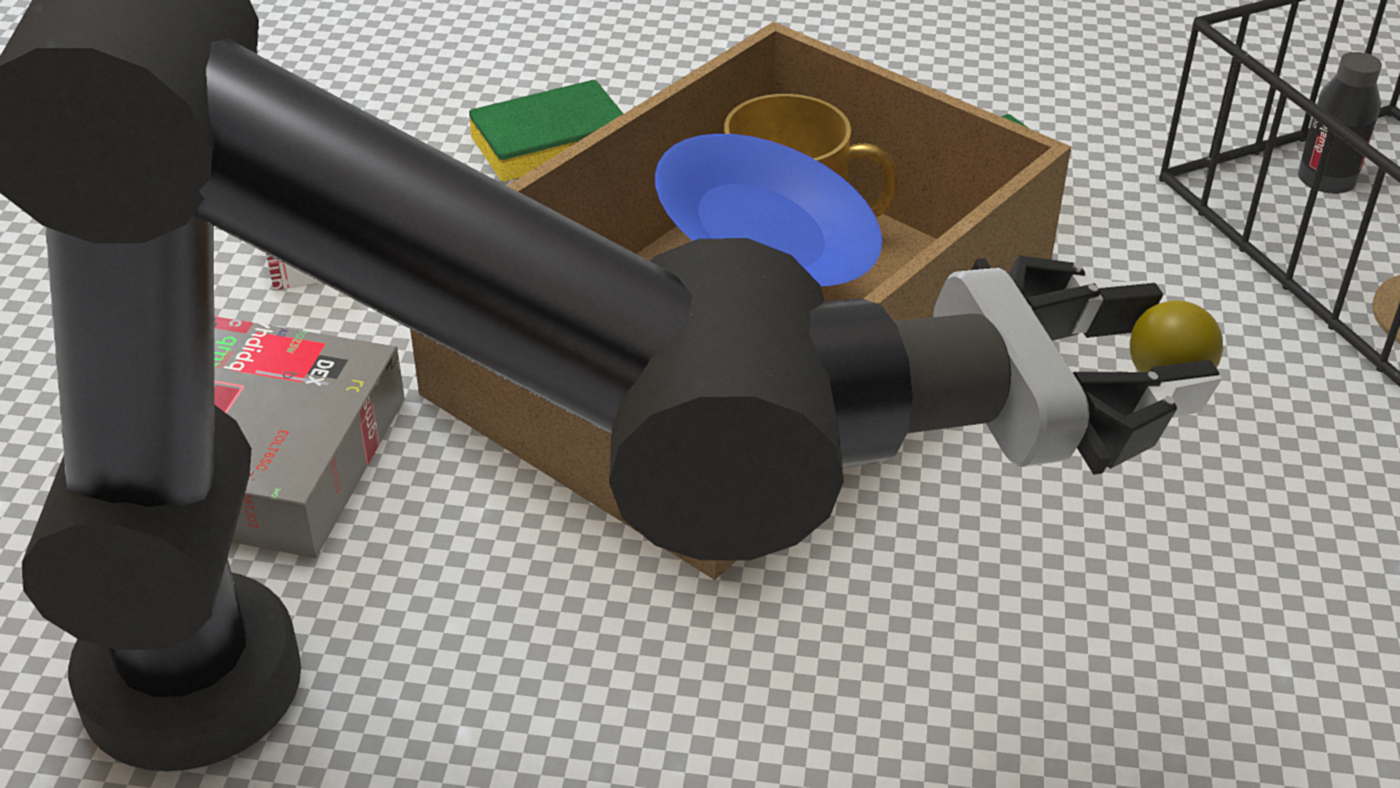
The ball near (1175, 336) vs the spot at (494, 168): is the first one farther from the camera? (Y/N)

N.

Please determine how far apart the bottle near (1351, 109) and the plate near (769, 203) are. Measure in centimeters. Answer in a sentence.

The vector from the bottle near (1351, 109) to the plate near (769, 203) has a length of 46.9 centimetres.

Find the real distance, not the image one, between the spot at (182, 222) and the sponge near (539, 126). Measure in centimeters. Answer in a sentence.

Between the spot at (182, 222) and the sponge near (539, 126), the distance is 68.3 centimetres.

